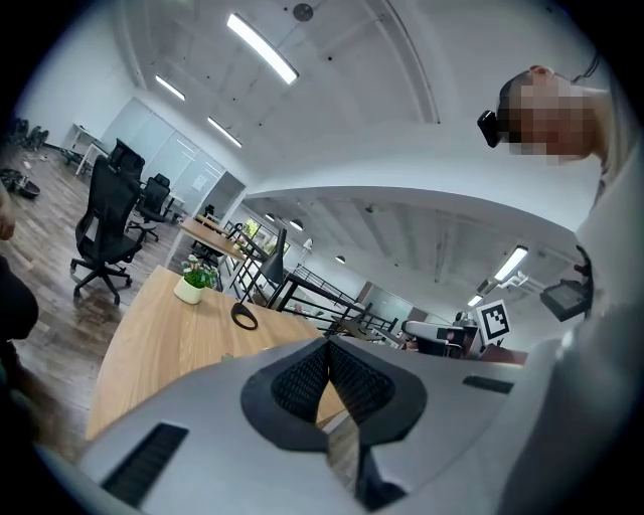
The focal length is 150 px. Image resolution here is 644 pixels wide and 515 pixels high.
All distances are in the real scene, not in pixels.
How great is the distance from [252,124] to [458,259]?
6.920 m

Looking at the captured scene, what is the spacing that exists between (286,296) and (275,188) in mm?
2565

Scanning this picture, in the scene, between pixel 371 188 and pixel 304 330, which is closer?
pixel 304 330

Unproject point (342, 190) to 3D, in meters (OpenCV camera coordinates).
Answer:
(0.227, -0.821, 1.714)

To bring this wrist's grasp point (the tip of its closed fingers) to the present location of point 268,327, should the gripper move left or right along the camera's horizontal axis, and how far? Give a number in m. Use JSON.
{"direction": "left", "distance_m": 0.323}

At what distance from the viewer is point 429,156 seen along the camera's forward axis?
1146mm

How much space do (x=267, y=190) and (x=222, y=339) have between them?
146.77 inches

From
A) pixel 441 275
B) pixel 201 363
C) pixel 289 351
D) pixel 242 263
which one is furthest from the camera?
pixel 441 275

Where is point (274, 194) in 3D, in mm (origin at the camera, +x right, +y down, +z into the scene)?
(-1155, -1516, 3309)

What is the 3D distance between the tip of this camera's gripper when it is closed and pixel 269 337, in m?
0.749

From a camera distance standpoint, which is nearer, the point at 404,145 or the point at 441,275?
the point at 404,145

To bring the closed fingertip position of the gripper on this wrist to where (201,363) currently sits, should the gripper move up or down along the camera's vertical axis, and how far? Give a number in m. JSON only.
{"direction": "down", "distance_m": 0.255}

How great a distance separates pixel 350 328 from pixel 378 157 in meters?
2.394

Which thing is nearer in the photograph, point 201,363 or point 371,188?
point 201,363

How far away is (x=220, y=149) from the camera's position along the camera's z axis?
3625 mm

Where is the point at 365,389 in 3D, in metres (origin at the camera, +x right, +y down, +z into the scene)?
(0.022, 0.069, 0.064)

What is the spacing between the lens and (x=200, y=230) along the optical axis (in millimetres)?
1775

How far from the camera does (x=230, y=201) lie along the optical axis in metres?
4.558

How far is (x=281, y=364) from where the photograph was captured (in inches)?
2.74

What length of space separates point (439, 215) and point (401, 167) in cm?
200.5

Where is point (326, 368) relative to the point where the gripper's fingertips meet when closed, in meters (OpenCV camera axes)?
(-0.006, 0.024, -0.016)

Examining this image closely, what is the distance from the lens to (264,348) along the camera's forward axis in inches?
23.41

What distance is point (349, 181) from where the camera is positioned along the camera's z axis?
162.1cm

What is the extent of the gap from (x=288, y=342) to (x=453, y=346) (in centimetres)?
77.9

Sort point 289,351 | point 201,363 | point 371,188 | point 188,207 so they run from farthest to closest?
point 188,207
point 371,188
point 201,363
point 289,351

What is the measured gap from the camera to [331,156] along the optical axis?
7.765ft

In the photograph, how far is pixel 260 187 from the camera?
4.140m
